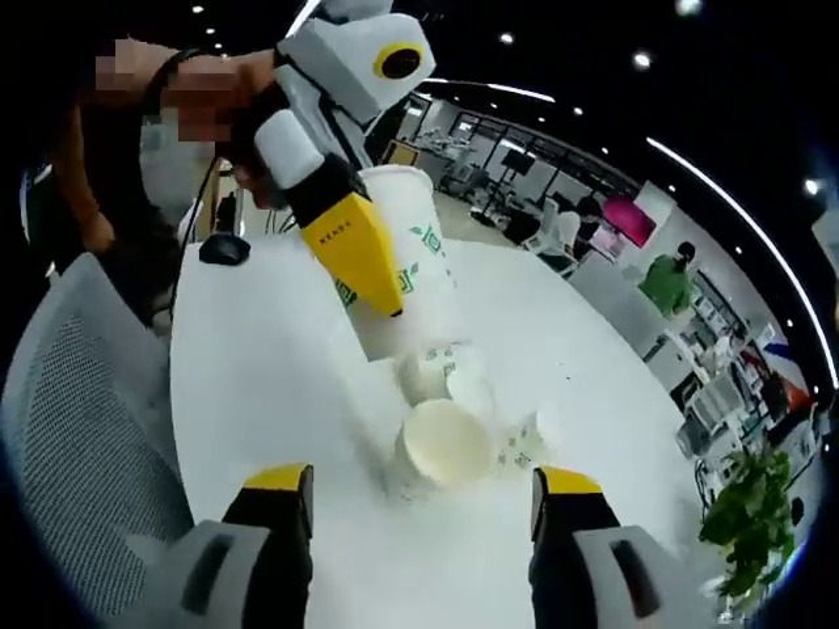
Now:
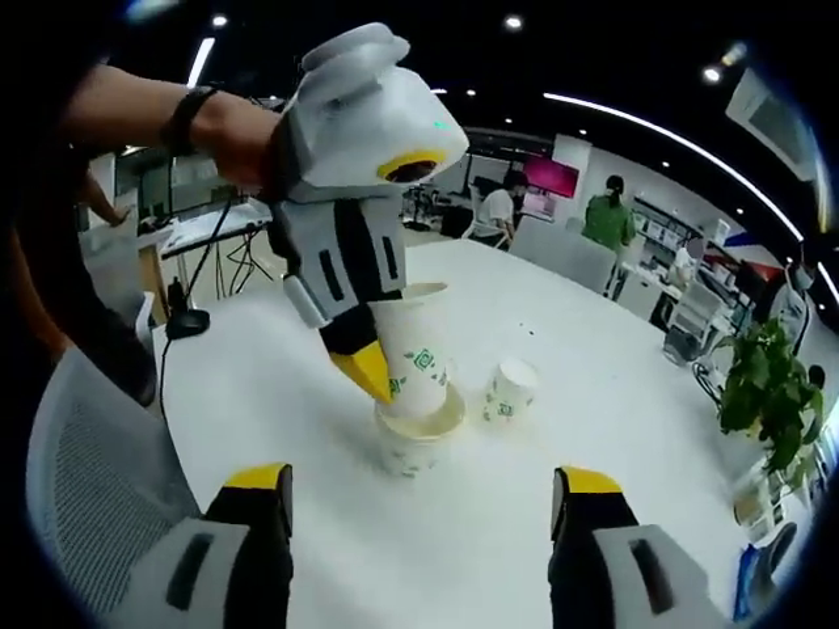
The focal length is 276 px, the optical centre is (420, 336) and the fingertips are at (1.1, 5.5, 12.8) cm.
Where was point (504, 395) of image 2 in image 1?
[527, 445]
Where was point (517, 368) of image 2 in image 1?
[548, 420]
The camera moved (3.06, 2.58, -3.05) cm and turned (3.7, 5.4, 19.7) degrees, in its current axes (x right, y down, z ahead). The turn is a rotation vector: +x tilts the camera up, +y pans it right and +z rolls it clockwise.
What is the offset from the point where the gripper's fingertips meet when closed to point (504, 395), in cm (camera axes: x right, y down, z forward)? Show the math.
Same point in image 1: (527, 445)
Lens distortion: too large to triangulate
Estimated depth ~ 28.7 cm
Right of the camera ~ 9.1 cm
Down from the camera ~ 6.4 cm
Offset = (right, down, depth) - fingertips = (9.1, 6.4, 28.7) - (1.1, 5.5, 12.8) = (8.0, 0.9, 15.9) cm
Is that point where the fingertips would close? no
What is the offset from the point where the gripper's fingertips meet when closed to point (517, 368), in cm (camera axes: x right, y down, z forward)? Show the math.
Same point in image 1: (548, 420)
Lens distortion: too large to triangulate
Estimated depth ~ 30.0 cm
Right of the camera ~ 11.1 cm
Down from the camera ~ 3.6 cm
Offset = (right, down, depth) - fingertips = (11.1, 3.6, 30.0) - (1.1, 5.5, 12.8) = (10.0, -1.9, 17.2) cm
Is that point where the fingertips would close? no
